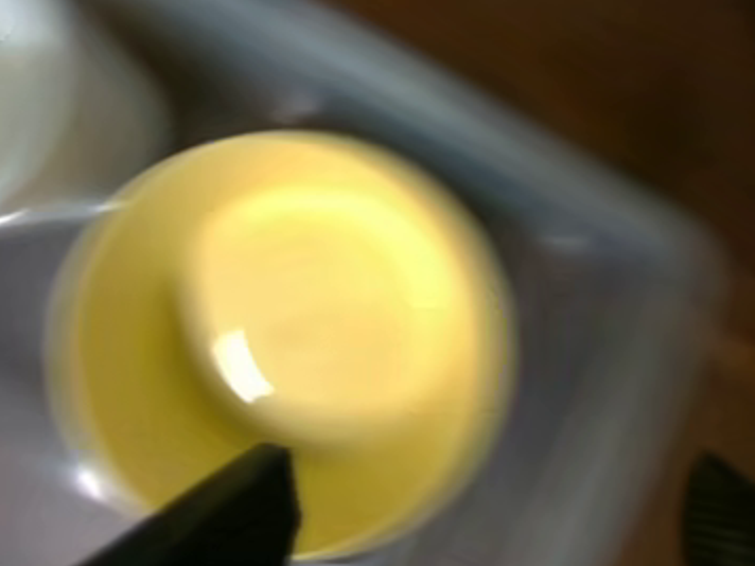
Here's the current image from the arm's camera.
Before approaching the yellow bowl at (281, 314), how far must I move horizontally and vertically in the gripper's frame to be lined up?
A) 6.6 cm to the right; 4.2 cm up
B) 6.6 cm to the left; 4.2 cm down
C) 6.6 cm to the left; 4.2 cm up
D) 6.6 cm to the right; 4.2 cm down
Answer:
B
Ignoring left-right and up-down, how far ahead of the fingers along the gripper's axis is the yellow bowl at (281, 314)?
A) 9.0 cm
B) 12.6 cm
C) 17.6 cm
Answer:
B
